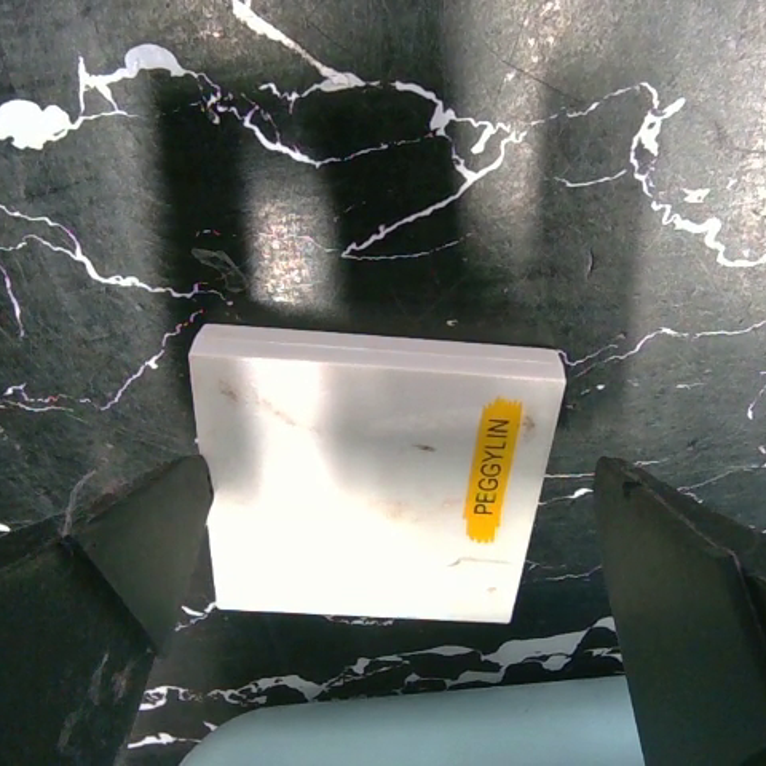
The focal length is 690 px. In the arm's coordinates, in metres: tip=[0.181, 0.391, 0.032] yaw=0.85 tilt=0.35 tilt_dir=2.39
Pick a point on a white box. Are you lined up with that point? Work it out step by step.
White box: pixel (363, 430)
Spot straight below the gripper: (396, 465)
Error right in the image ≈ -0.007 m
Error up in the image ≈ 0.009 m
Image right, in the arm's axes = (cos(yaw), sin(yaw)) = (cos(0.85), sin(0.85)) = (0.660, 0.751)
Image up, in the arm's axes = (-sin(yaw), cos(yaw)) = (-0.751, 0.660)
Move = error right · image right + error up · image up = -0.007 · (0.660, 0.751) + 0.009 · (-0.751, 0.660) = (-0.011, 0.001) m
New position = tip + move = (0.181, 0.391) + (-0.011, 0.001) = (0.170, 0.392) m
Length of the move = √((-0.011)² + 0.001²) = 0.011 m
Lined up (within 0.02 m)? 0.011 < 0.02, so yes
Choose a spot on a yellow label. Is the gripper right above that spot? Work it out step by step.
Yellow label: pixel (503, 414)
Spot straight below the gripper: (396, 465)
Error right in the image ≈ 0.023 m
Error up in the image ≈ 0.013 m
Image right, in the arm's axes = (cos(yaw), sin(yaw)) = (cos(0.85), sin(0.85)) = (0.660, 0.751)
Image up, in the arm's axes = (-sin(yaw), cos(yaw)) = (-0.751, 0.660)
Move = error right · image right + error up · image up = 0.023 · (0.660, 0.751) + 0.013 · (-0.751, 0.660) = (0.005, 0.026) m
New position = tip + move = (0.181, 0.391) + (0.005, 0.026) = (0.186, 0.417) m
Length of the move = √(0.005² + 0.026²) = 0.026 m
Lined up (within 0.02 m)? 0.026 ≥ 0.02, so no
